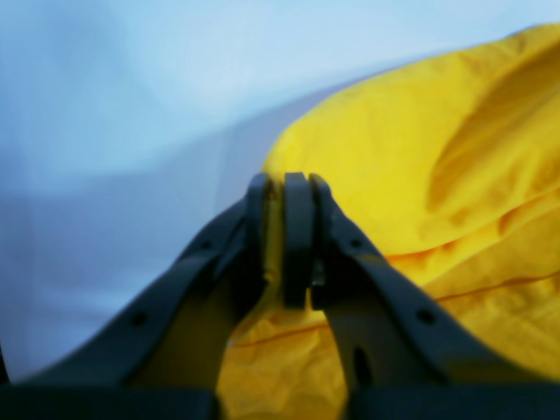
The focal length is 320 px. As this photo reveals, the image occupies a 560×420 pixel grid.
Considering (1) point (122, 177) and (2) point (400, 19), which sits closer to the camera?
(2) point (400, 19)

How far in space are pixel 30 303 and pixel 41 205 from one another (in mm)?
96

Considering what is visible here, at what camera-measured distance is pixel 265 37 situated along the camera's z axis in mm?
202

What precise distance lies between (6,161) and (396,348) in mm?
332

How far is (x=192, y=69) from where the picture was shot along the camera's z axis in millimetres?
220

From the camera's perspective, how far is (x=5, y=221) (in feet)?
0.914

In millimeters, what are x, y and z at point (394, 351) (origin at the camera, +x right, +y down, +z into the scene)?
(23, 28, 63)

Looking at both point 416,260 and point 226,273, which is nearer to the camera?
point 226,273

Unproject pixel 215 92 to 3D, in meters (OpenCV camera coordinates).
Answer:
(-0.044, -0.080, 0.217)

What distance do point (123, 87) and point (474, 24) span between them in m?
0.229

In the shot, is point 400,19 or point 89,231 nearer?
point 400,19

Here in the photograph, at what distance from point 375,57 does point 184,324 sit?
0.179m

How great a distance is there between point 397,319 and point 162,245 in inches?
8.62

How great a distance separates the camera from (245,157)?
21.6cm

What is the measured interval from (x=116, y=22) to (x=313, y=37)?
0.475 feet

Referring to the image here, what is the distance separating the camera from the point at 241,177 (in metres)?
0.219

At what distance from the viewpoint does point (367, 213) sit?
0.178 metres

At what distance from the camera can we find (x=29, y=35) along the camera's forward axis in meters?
0.244

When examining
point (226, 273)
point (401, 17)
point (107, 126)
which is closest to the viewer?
point (226, 273)

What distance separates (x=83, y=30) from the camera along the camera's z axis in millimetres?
235

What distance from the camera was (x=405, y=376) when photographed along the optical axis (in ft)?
0.197

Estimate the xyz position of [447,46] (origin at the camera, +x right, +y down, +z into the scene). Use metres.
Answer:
(0.090, -0.088, 0.169)

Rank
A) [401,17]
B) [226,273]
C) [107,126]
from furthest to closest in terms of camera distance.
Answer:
[107,126] → [401,17] → [226,273]
